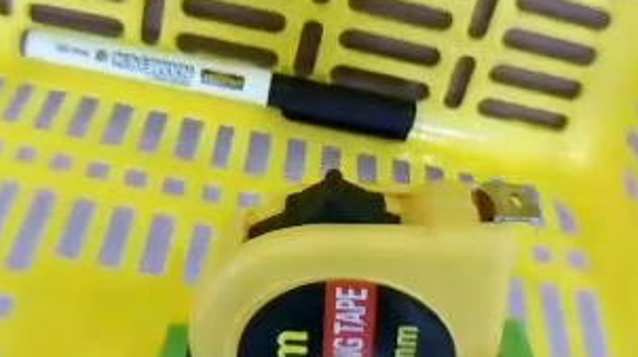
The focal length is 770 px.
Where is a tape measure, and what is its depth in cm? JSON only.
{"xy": [347, 320], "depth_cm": 11.8}
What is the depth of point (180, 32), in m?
0.25
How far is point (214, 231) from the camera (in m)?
0.22
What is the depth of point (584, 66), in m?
0.26
